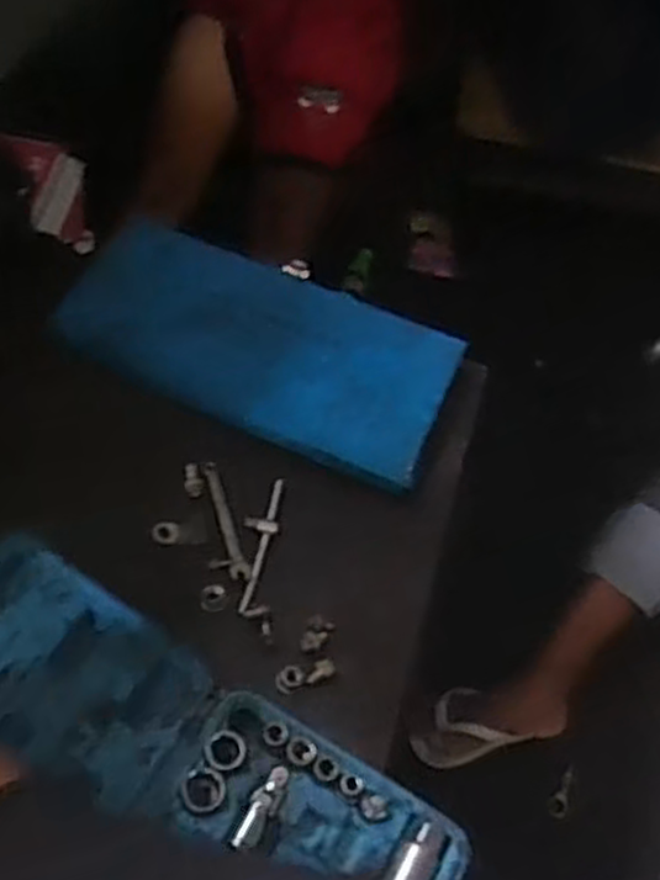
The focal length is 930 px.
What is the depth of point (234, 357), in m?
0.75
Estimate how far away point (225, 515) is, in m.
0.70
